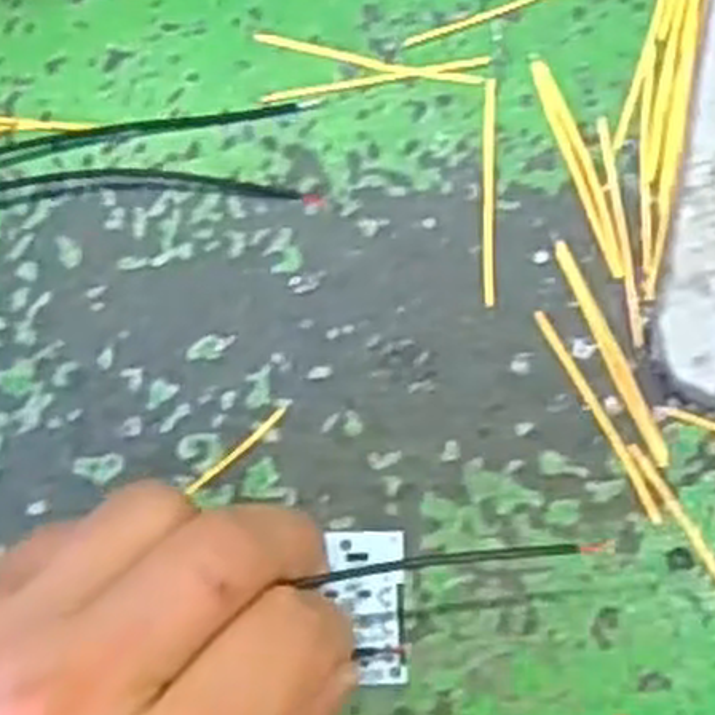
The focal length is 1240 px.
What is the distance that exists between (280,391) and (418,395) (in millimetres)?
31

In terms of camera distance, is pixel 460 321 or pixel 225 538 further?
pixel 460 321

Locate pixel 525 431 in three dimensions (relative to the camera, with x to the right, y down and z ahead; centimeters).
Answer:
(3.7, 1.6, 27.9)

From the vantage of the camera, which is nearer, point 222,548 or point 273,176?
point 222,548

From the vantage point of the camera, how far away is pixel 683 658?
27.5 centimetres

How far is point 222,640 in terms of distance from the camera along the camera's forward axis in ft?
0.718

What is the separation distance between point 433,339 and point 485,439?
0.025 metres

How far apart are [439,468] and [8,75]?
13.5cm

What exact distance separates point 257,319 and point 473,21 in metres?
0.086

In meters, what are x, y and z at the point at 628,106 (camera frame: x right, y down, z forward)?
(0.062, -0.058, 0.285)

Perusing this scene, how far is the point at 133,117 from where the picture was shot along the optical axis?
28.3 cm

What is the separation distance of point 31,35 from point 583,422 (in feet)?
0.513

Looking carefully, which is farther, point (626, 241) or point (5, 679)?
point (626, 241)

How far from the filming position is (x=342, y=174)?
28.3 cm

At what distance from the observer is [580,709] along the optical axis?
27.3 centimetres

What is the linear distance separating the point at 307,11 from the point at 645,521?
5.48 inches

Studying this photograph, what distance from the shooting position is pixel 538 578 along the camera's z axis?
27.6 cm

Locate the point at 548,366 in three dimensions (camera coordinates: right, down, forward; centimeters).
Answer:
(4.3, 0.2, 28.0)

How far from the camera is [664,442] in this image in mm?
278

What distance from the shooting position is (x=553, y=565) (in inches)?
10.90

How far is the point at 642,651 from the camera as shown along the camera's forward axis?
0.904ft
